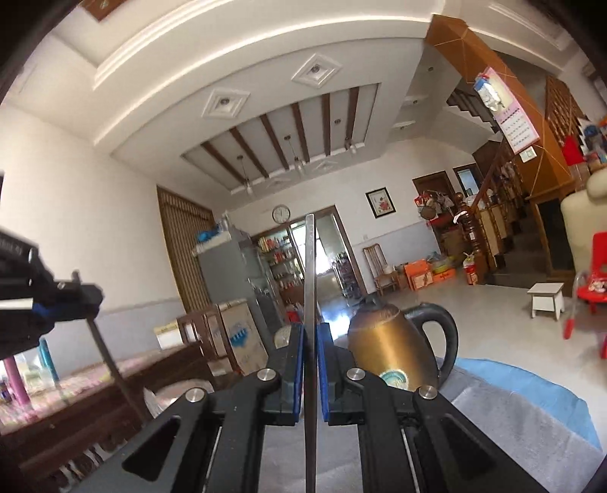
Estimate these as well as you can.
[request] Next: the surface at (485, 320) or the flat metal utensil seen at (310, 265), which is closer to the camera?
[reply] flat metal utensil seen at (310, 265)
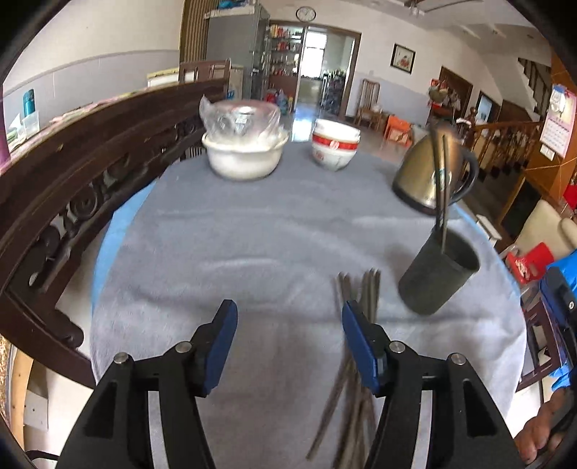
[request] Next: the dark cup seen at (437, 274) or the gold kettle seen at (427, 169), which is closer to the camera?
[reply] dark cup
